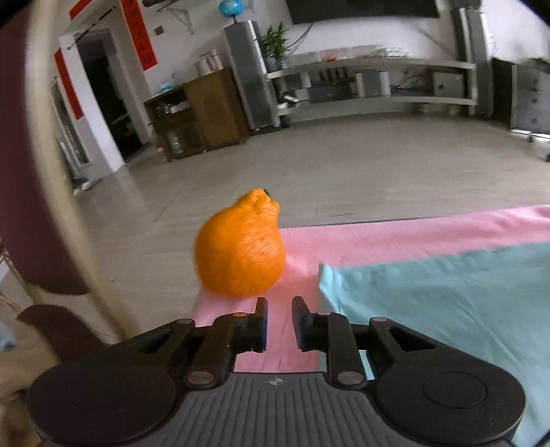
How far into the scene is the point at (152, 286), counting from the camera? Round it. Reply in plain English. In this image, the depth of the point at (152, 286) is roughly 39 inches.
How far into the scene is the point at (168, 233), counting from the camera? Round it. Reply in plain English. In this image, the depth of the point at (168, 233) is roughly 49 inches.
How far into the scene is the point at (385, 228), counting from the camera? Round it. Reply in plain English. In this image, the depth of the point at (385, 228) is roughly 12 inches.
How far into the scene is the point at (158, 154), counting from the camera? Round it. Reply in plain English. In this image, the depth of the point at (158, 154) is roughly 100 inches.
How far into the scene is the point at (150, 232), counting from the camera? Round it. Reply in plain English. In this image, the depth of the point at (150, 232) is roughly 52 inches.
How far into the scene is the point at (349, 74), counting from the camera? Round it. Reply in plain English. In this image, the depth of the point at (349, 74) is roughly 63 inches.
